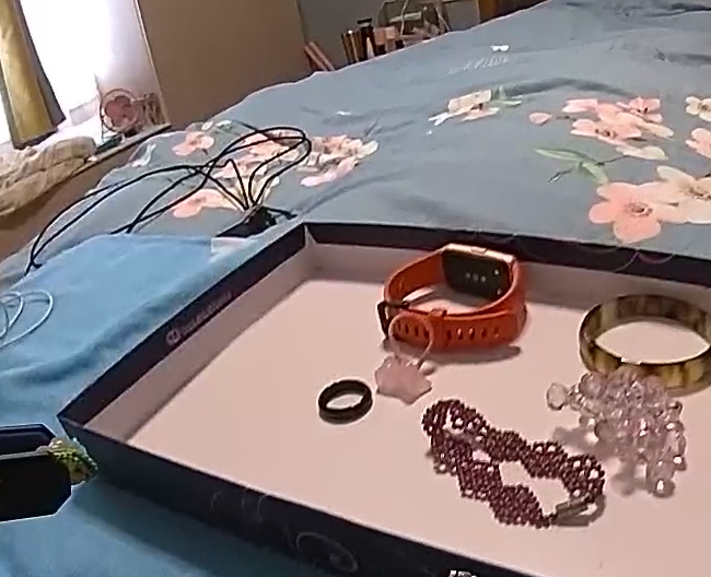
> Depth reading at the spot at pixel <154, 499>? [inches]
9.7
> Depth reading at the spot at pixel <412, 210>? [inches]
23.5
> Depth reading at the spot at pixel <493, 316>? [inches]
11.1
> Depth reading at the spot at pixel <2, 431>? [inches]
7.1
